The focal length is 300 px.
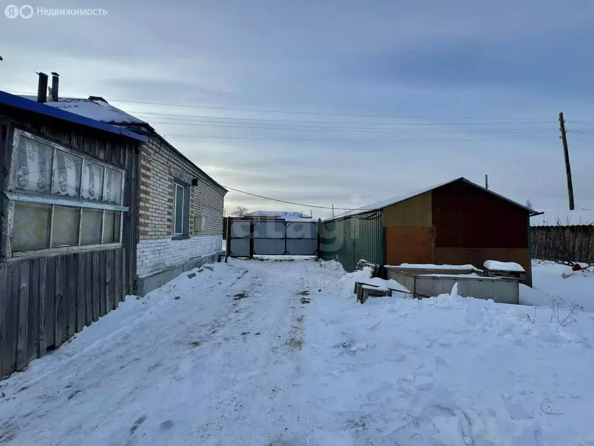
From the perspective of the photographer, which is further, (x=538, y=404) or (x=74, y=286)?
(x=74, y=286)

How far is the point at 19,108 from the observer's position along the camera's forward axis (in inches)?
129

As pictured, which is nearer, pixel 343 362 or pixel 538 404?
pixel 538 404

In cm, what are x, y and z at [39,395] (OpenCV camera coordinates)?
(-257, 172, 302)

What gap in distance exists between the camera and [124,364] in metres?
3.73

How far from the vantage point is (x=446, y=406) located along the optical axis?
2713 millimetres

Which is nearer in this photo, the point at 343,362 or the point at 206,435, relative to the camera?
the point at 206,435

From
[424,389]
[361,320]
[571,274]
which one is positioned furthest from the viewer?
[571,274]

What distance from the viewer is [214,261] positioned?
1352 cm

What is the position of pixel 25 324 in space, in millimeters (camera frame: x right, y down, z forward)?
(-3127, 1171, 3486)

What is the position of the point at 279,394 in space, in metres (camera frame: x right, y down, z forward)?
(-0.18, 1.77, 3.14)

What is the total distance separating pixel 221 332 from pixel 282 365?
157 cm

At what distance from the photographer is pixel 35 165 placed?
3.68 m

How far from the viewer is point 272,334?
4891 millimetres

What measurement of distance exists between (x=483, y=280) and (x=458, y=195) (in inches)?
140

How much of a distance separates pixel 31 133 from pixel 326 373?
4.44 m

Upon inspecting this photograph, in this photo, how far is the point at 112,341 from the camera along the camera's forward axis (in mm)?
4457

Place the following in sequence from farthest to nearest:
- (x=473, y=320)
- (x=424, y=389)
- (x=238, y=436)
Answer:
(x=473, y=320) > (x=424, y=389) > (x=238, y=436)

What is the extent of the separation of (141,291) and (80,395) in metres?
3.40

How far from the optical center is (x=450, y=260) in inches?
367

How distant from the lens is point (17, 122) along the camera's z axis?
335 centimetres

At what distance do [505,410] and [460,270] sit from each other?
21.7 ft

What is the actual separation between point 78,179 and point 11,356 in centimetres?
237
